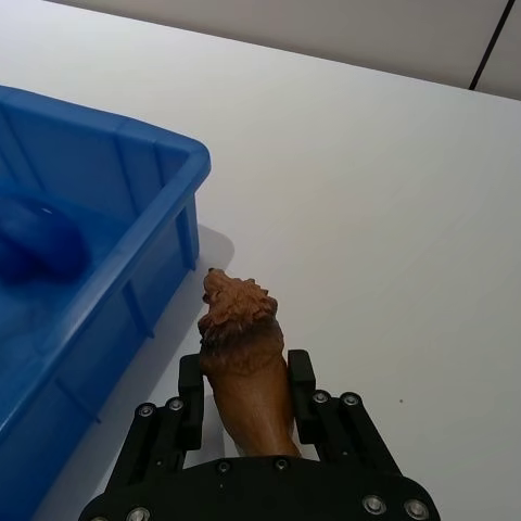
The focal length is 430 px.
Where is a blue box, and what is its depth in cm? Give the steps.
Position in the image: (1, 371)
Edges: (48, 98), (48, 486)
Size in the image = 486 - 98 = 388 px
Actual size: about 18.7 cm
Depth = focal length * actual size / size in the image = 430 * 18.7 / 388 = 20.7 cm
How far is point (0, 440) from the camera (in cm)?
12.4
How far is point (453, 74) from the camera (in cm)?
35.8
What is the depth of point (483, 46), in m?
0.334
